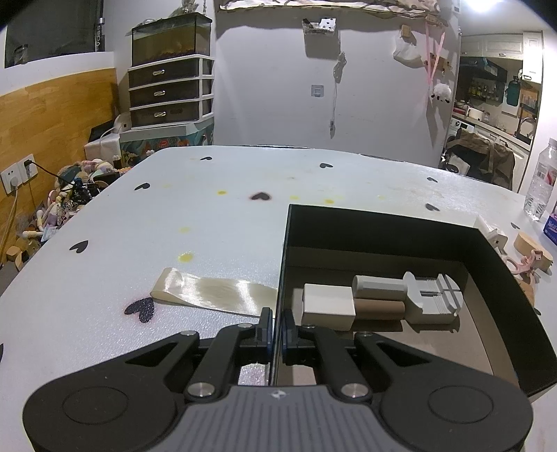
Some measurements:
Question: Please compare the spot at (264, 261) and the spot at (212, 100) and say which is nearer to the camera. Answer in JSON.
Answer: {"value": "spot at (264, 261)"}

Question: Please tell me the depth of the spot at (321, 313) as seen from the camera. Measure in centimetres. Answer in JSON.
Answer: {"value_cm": 18.4}

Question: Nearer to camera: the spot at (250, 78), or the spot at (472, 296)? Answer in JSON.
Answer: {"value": "spot at (472, 296)"}

